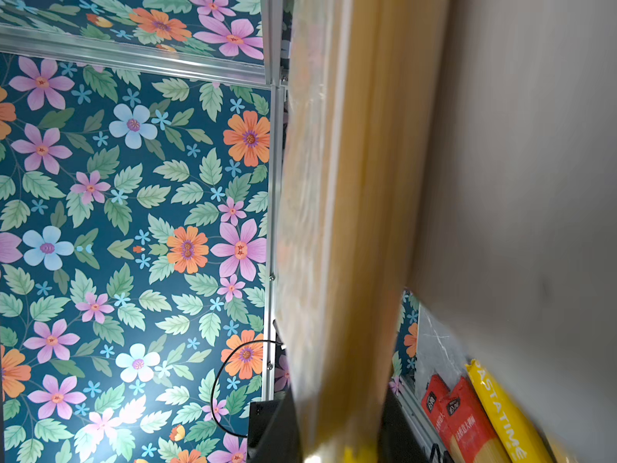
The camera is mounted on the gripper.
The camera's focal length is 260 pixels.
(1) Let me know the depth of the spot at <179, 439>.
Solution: ~26.7 inches
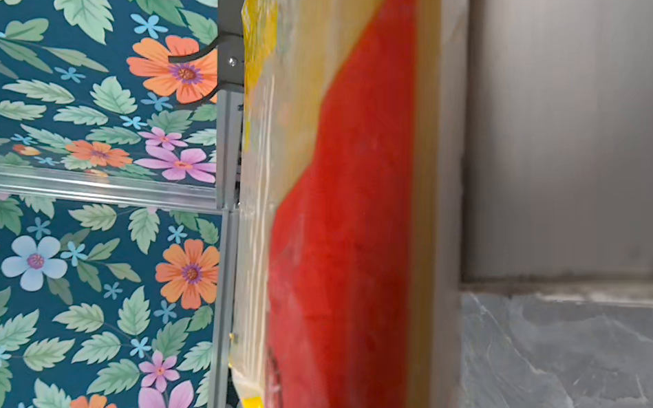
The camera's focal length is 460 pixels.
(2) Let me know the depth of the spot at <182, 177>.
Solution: ~34.0 inches
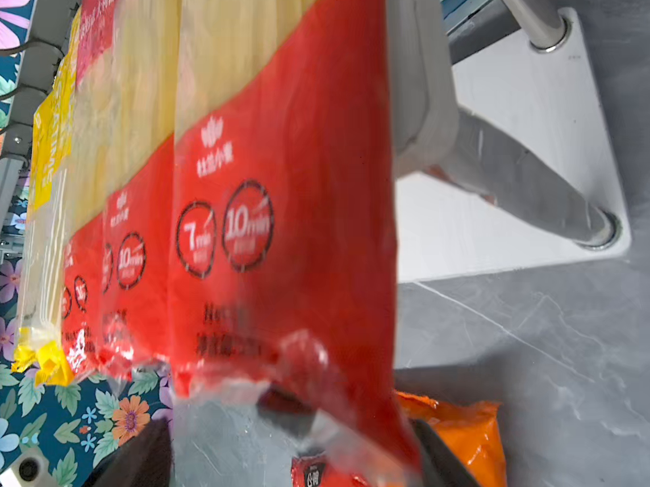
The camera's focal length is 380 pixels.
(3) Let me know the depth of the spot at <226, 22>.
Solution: ~4.1 inches
